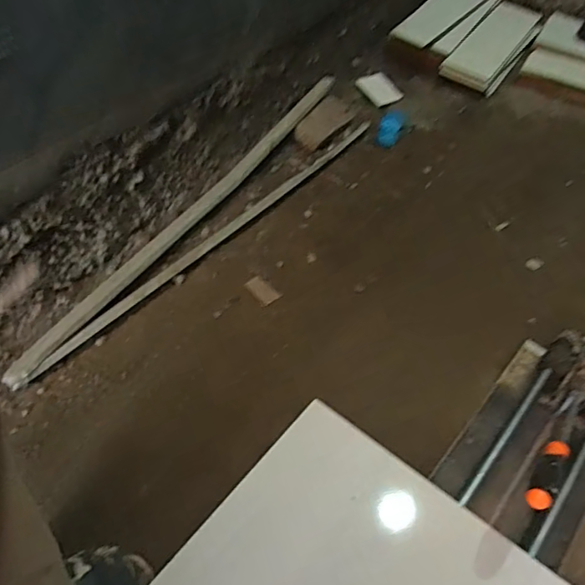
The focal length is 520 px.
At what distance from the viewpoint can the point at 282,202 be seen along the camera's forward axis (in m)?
1.211

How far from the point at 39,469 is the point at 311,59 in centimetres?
112.0

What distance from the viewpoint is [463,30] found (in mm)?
1703

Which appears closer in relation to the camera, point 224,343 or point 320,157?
point 224,343

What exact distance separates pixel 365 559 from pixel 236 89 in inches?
35.40

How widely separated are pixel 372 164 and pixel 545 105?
68.3 cm

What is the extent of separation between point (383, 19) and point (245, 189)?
2.701 ft

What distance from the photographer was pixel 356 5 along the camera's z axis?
4.779 ft

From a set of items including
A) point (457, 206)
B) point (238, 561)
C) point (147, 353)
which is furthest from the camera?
point (457, 206)

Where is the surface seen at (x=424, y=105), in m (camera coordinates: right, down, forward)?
(0.395, -0.558, 1.560)

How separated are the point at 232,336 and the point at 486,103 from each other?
46.22 inches

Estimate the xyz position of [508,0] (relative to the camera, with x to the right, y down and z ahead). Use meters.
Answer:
(0.805, -1.088, 1.948)

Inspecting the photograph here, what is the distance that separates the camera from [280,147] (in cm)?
130.2

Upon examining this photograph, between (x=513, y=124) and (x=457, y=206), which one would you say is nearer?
(x=457, y=206)

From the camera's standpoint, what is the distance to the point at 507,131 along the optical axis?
1531mm

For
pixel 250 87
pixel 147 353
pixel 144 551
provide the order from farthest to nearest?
pixel 250 87 > pixel 147 353 > pixel 144 551

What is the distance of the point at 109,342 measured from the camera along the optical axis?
3.047 ft

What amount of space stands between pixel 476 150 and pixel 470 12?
65.9 cm

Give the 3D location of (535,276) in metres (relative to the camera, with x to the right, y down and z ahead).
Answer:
(0.525, -0.035, 1.130)

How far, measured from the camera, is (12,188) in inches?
28.51

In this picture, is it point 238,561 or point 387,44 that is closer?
point 238,561

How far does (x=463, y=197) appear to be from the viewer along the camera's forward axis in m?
1.318

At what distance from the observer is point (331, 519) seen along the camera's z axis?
635mm
